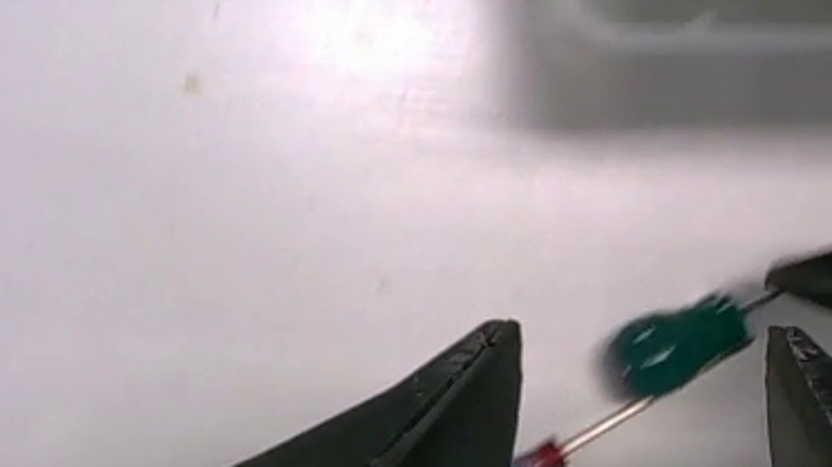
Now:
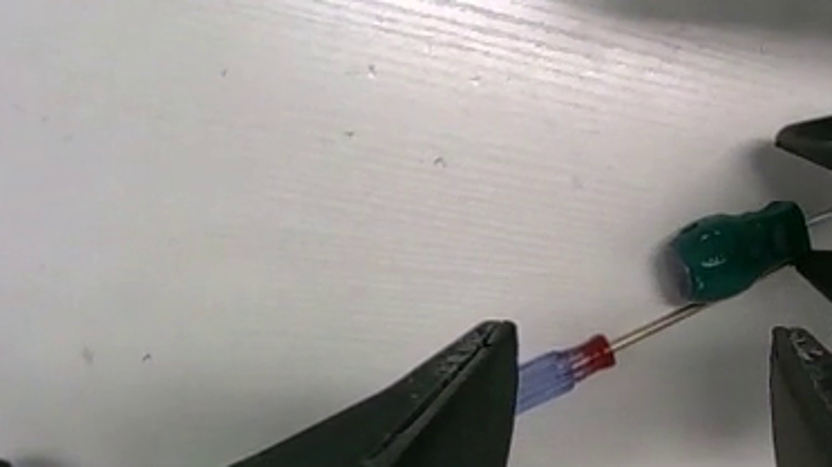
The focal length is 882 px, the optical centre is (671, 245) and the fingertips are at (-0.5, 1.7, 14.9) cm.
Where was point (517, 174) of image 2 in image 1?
[458, 292]
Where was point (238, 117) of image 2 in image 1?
[187, 263]
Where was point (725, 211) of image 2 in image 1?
[661, 308]
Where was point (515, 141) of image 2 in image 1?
[454, 261]
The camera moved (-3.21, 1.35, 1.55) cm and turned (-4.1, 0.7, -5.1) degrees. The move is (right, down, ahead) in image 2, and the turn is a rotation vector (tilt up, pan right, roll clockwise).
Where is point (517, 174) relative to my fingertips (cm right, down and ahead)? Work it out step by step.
Match in image 1: (458, 292)
Lens distortion: small
Corrected for the turn = (458, 292) rotated by (4.1, -0.7, 5.1) degrees = (446, 209)
Disparity in x = 446 - 517 = -71 px
Pixels from centre = 446 - 671 = -225 px
Depth = (focal length * move right - pixels from centre * move ahead) / disparity = (882 * (-3.21) - (-225) * 1.55) / (-71) = (-2831.22 - (-348.75)) / (-71) = -2482.47 / (-71) = 35.0 cm
Right of the camera = (x - centre x) * depth / focal length = (517 - 671) * 35.0 / 882 = -6.1 cm
Down from the camera = (y - centre y) * depth / focal length = (174 - 245) * 35.0 / 882 = -2.8 cm
Offset = (right, down, depth) - fingertips = (-6.1, -2.8, 35.0) - (-0.5, 1.7, 14.9) = (-5.6, -4.5, 20.1) cm
Between the fingers? no
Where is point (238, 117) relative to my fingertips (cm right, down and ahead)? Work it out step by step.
Match in image 1: (187, 263)
Lens distortion: small
Corrected for the turn = (187, 263) rotated by (4.1, -0.7, 5.1) degrees = (175, 156)
Disparity in x = 175 - 238 = -63 px
Pixels from centre = 175 - 671 = -496 px
Depth = (focal length * move right - pixels from centre * move ahead) / disparity = (882 * (-3.21) - (-496) * 1.55) / (-63) = (-2831.22 - (-768.8)) / (-63) = -2062.42 / (-63) = 32.7 cm
Right of the camera: about -16.2 cm
Down from the camera: about -4.8 cm
Offset = (right, down, depth) - fingertips = (-16.2, -4.8, 32.7) - (-0.5, 1.7, 14.9) = (-15.7, -6.5, 17.8) cm
Between the fingers? no
